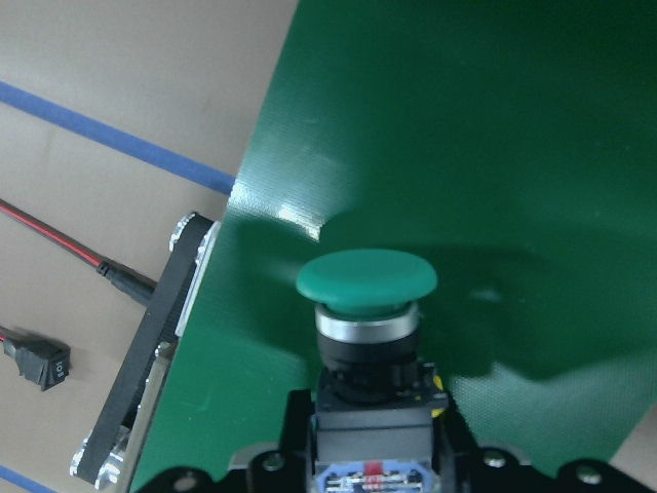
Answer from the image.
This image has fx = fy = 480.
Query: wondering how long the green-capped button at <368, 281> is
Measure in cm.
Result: The estimated length of the green-capped button at <368, 281> is 4.0 cm.
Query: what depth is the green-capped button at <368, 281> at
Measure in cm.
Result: The green-capped button at <368, 281> sits 13.0 cm from the camera.
